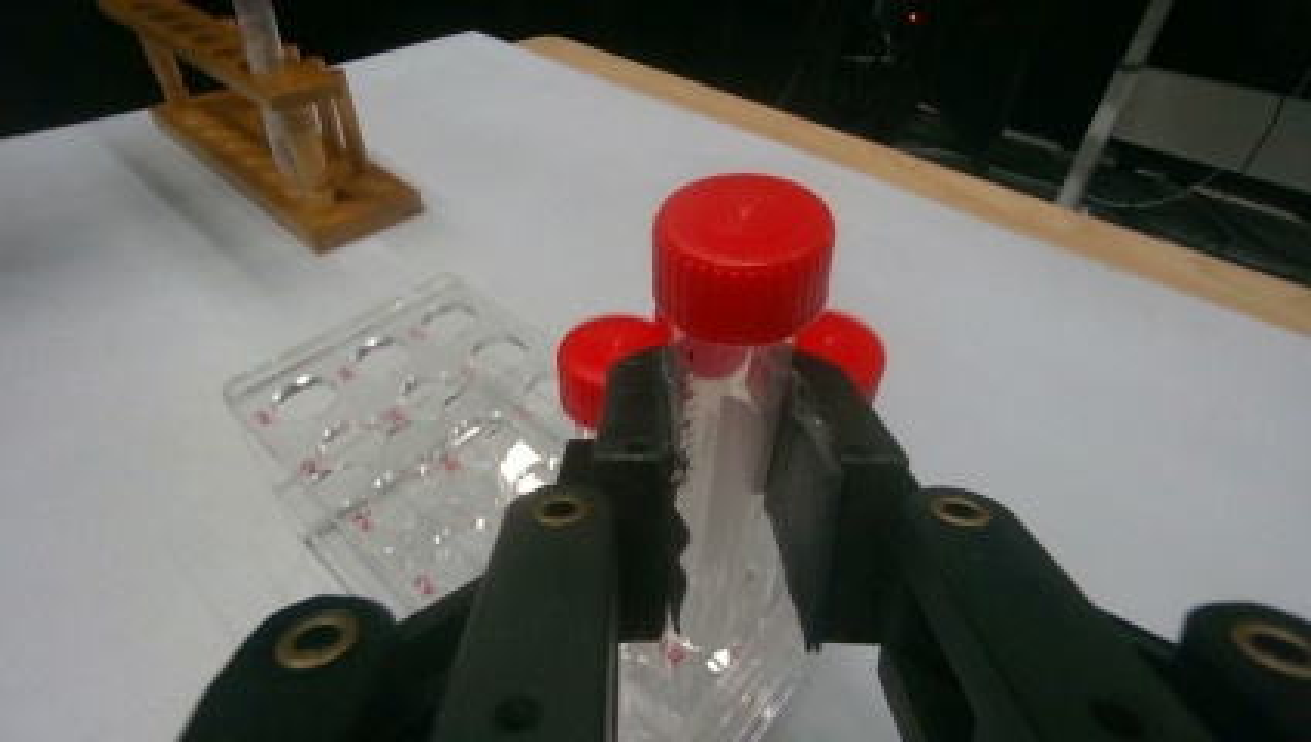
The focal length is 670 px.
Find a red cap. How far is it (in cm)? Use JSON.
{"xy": [743, 224], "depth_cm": 6.4}
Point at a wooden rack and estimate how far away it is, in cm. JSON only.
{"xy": [338, 199], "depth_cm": 37.7}
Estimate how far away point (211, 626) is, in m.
0.21
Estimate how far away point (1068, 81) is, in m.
1.90
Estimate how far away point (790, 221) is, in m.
0.06
